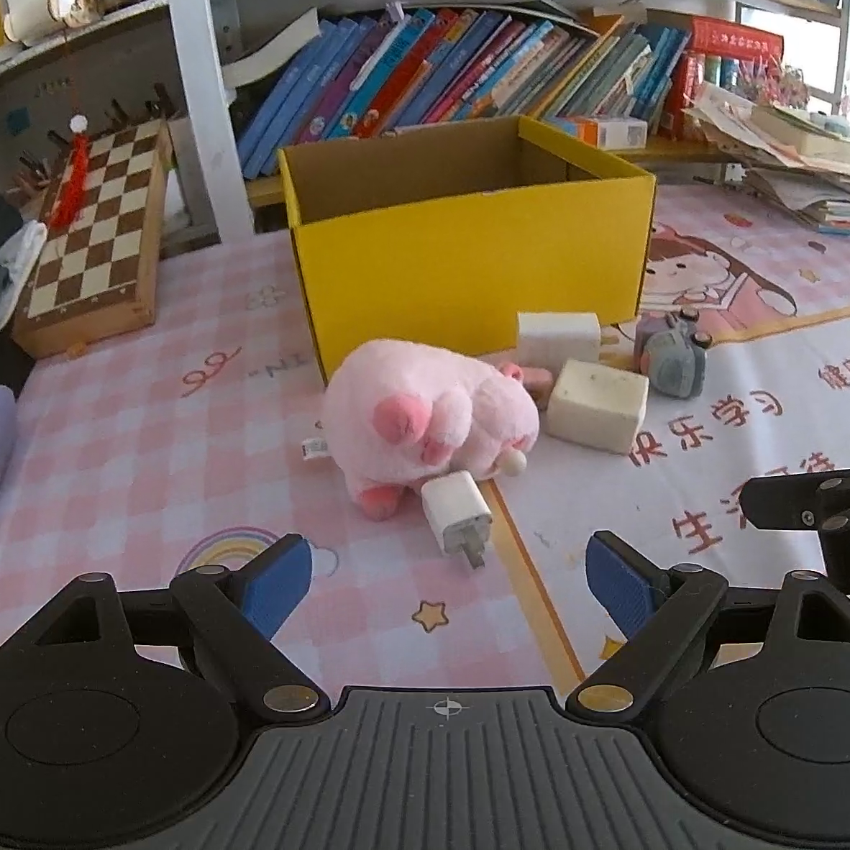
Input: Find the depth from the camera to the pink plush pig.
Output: It's about 235 millimeters away.
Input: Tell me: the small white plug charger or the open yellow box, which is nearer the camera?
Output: The nearer one is the small white plug charger.
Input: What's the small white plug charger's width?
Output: I'd say 28 millimeters.
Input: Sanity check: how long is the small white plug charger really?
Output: Approximately 46 millimeters.
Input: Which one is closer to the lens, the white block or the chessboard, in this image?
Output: The white block is closer.
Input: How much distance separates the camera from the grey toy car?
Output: Looks like 308 millimeters.
